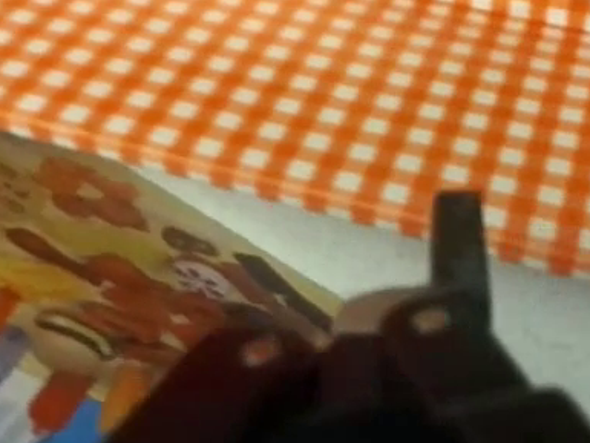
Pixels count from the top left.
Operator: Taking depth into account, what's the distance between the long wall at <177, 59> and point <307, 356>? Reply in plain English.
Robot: Approximately 16.9 cm.
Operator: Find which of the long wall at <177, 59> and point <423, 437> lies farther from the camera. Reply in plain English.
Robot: That's the long wall at <177, 59>.
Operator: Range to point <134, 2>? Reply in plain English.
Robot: 30.0 cm, roughly.
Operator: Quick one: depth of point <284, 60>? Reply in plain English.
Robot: Close to 27.9 cm.
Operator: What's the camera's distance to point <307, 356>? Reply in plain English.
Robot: 12.2 cm or so.
